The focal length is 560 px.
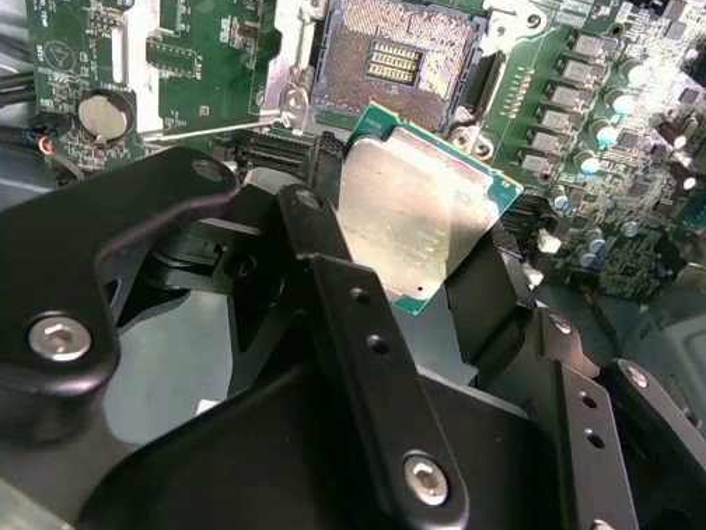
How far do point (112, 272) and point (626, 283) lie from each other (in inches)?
10.27

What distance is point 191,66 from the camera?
221mm

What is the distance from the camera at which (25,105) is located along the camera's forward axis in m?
0.25

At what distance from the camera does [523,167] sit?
23.6cm

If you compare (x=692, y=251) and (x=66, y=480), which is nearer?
(x=66, y=480)

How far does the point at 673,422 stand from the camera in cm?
10.2

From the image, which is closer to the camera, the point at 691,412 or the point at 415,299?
the point at 415,299

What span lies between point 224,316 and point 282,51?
104mm

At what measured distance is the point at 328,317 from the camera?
3.24 inches

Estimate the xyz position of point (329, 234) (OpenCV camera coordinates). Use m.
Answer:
(-0.004, -0.006, 0.107)

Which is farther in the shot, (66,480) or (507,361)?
(507,361)

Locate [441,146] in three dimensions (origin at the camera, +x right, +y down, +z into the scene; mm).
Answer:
(23, -30, 140)

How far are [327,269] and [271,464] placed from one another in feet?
0.11

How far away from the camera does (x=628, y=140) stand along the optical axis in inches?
9.04

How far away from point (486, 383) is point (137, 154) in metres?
0.19

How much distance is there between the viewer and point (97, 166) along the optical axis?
25.3 cm

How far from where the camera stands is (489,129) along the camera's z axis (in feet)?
0.76

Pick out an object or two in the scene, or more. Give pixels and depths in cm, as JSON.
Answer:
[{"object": "coin battery", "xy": [102, 114], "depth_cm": 23.0}, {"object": "cpu cover", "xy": [144, 9], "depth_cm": 20.7}]
